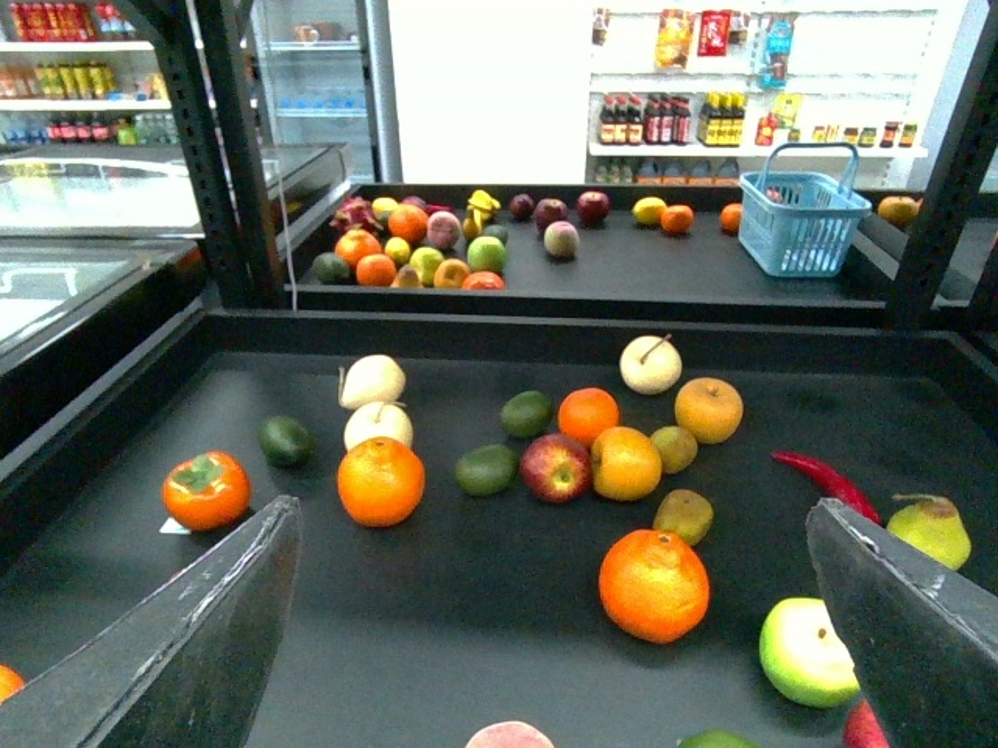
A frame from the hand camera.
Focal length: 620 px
Input: Is the pixel column number of the red chilli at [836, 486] higher than that of the image's centre column?
Output: yes
Input: If the lemon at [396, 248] were turned to face toward the yellow fruit at [626, 455], which way would it face in the image, left or right?
Output: right
Input: Suppose two copies of the red chilli slid sideways at the same speed in opposite directions. Which way, left or right, is the one that exits the photo last going?
Output: left
Input: Suppose something hits the yellow fruit at [626, 455] on the side next to the lemon. Does the yellow fruit at [626, 455] move right or left in the image?
Output: right
Input: Someone facing the camera is told to glance toward the turquoise basket at [791, 248]. With 12 o'clock straight ahead, should they glance nearer 9 o'clock or 3 o'clock?
Output: 9 o'clock
